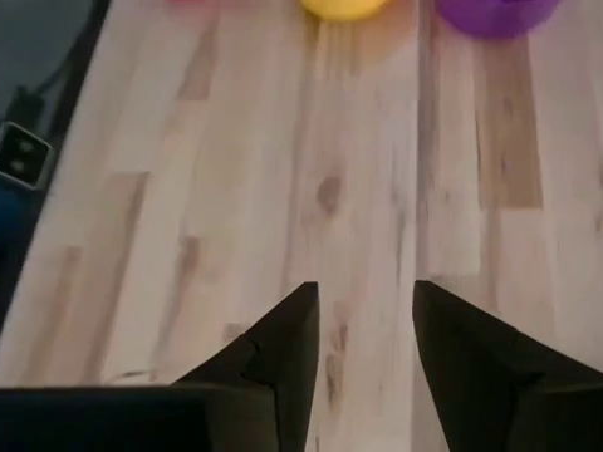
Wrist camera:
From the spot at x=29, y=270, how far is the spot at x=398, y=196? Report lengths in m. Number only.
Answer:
0.306
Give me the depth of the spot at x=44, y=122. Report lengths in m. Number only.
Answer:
0.379
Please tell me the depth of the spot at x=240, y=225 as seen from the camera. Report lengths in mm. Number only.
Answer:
322
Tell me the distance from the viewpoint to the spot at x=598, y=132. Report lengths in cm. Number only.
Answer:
28.3
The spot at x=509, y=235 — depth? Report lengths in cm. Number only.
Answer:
27.3
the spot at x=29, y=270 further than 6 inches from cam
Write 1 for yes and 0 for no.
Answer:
1
